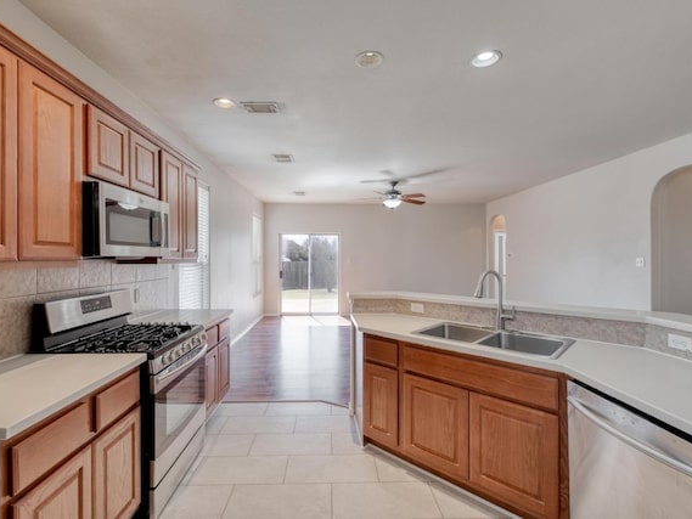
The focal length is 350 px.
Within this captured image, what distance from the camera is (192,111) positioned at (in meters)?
2.91

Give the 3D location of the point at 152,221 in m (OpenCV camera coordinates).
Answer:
(-1.34, -0.26, 2.36)

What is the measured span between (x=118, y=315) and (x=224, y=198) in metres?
2.98

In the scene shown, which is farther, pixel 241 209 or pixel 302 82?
pixel 241 209

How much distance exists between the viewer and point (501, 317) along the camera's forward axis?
2456mm

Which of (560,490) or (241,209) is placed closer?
(560,490)

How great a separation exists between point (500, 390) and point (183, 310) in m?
2.75

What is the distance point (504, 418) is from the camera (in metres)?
1.89

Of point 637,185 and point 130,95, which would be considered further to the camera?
point 637,185

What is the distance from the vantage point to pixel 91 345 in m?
1.86

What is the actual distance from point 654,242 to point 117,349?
17.8 feet

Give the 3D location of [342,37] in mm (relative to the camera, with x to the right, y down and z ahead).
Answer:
(-25, -1257, 1964)

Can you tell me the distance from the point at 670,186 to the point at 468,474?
14.1 feet

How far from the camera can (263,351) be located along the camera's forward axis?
5166 mm

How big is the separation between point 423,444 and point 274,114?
2779mm

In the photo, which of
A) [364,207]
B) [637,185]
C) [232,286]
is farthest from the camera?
[364,207]

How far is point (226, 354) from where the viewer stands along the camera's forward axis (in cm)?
317

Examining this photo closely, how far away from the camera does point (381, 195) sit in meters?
6.94

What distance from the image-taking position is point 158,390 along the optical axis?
5.98 ft

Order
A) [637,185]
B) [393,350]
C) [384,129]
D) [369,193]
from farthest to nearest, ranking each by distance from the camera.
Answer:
[369,193], [637,185], [384,129], [393,350]

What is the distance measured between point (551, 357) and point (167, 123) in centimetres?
350

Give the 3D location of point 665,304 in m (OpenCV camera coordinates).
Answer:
(3.75, 0.53, 4.23)

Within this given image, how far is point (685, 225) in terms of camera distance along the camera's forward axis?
422 cm
